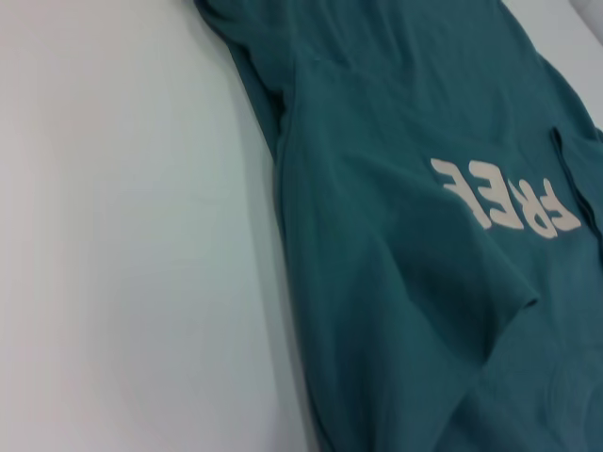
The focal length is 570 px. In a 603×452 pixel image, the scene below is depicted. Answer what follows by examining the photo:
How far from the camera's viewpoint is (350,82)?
1.203 ft

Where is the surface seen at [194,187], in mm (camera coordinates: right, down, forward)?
(-44, -18, 249)

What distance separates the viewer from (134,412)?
18.1 cm

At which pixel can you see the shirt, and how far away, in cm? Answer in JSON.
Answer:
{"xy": [396, 282], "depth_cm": 24.9}

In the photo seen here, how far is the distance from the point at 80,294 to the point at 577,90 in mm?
650

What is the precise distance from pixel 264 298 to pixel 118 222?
2.55 inches

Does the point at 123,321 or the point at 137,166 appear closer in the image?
the point at 123,321

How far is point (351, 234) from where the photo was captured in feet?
0.85

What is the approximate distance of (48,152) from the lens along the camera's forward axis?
0.716 ft

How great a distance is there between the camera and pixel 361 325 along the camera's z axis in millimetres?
233

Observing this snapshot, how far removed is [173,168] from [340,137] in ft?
0.35

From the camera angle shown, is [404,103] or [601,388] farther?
[404,103]

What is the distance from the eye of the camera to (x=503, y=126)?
18.72 inches

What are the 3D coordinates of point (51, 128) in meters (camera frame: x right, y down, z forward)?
(-0.095, -0.039, 0.226)

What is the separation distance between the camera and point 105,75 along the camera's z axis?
10.18 inches

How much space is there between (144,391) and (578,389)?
0.25m

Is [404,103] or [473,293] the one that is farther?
[404,103]

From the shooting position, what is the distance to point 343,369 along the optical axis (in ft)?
0.73
